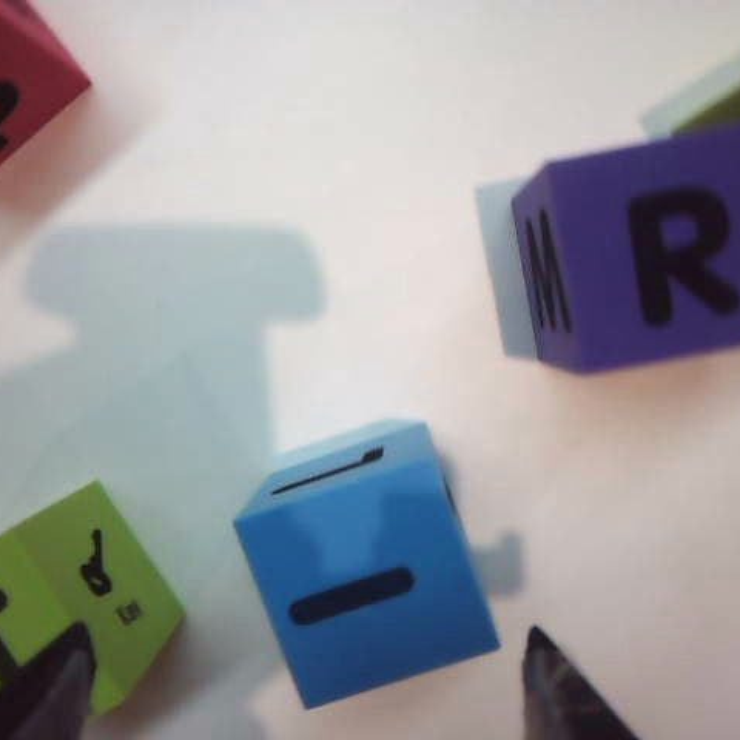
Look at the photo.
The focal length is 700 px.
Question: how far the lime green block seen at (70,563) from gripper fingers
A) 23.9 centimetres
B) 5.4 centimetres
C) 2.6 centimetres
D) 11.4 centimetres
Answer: D

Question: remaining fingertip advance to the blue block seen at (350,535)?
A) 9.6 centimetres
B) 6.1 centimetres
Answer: B

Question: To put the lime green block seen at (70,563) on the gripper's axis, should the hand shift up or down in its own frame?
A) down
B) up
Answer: A

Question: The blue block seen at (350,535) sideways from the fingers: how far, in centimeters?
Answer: 0.4 centimetres right

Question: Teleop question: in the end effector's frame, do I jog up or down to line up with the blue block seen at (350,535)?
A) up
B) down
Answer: B

